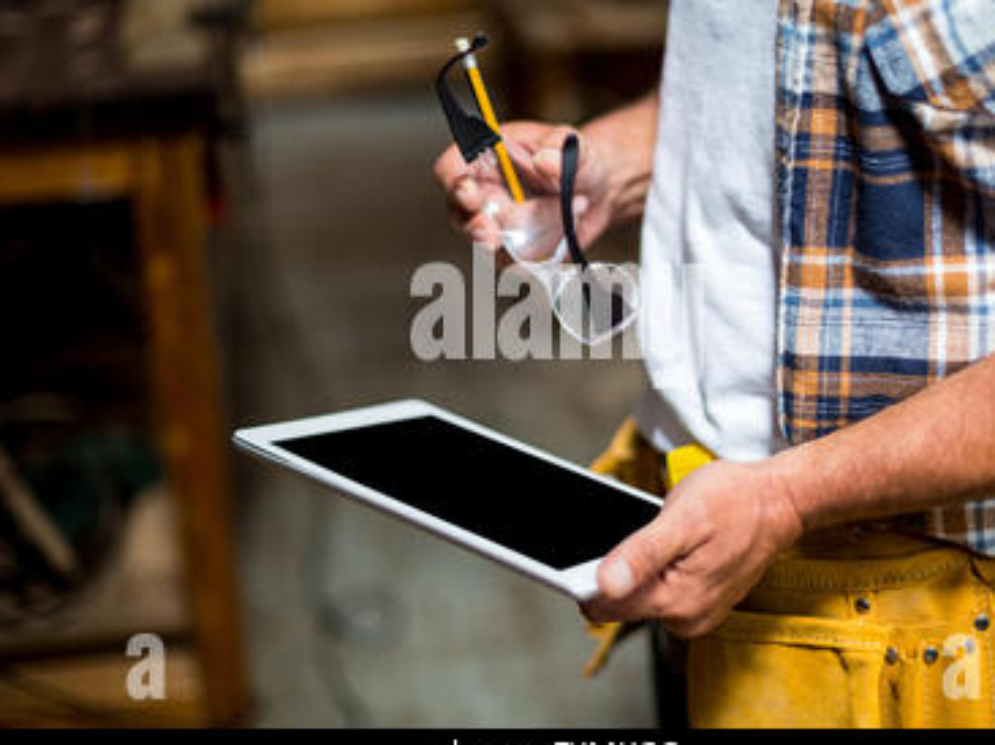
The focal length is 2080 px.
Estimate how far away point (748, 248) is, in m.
1.05
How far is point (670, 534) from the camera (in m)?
0.96
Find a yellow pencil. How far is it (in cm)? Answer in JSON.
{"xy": [490, 120], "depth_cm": 107.2}
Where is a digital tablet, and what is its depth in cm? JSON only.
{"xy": [463, 488], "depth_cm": 102.6}
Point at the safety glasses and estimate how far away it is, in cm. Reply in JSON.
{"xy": [542, 218], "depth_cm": 112.4}
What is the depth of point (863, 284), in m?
1.02
